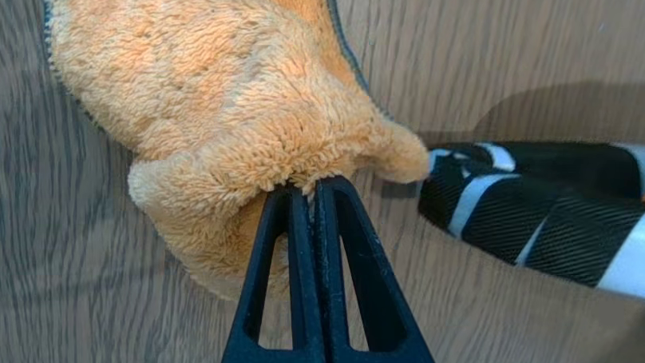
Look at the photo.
- what depth is the spot at pixel 57,336 at
Measure in centimeters.
- 24.4 cm or so.
- what depth is the spot at pixel 595,168 at
Measure in centimeters.
- 25.7 cm or so.
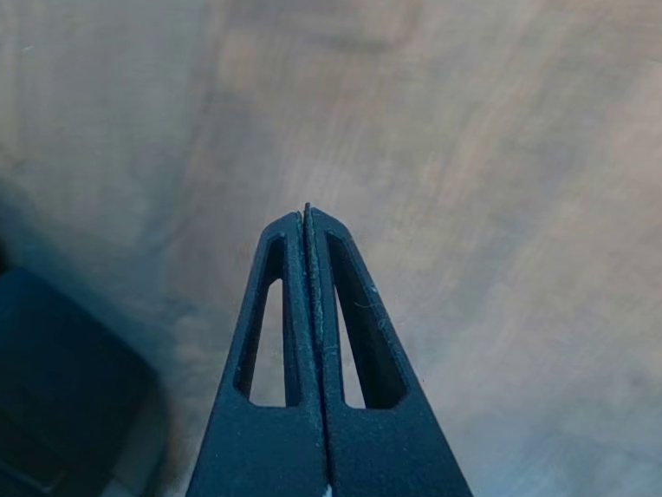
- what depth is the spot at pixel 547,80 at
Measure in centimeters.
- 37.3 cm or so.
- what depth is the spot at pixel 639,209 at
Measure in centimeters.
- 41.3 cm or so.
